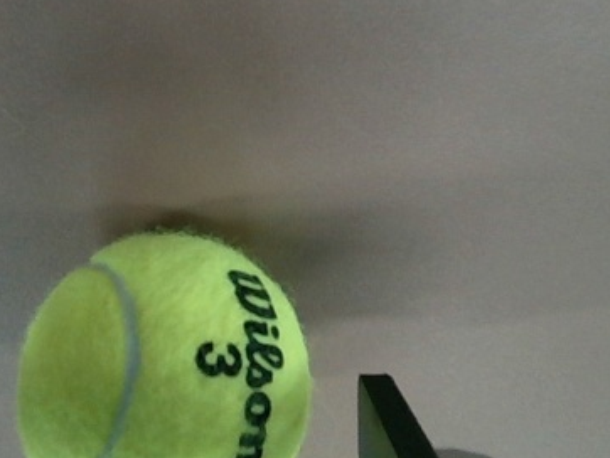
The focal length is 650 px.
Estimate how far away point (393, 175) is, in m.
0.16
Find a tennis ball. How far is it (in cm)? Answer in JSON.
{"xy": [165, 371], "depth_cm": 12.4}
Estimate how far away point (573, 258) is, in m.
0.17
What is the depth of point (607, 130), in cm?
15.2
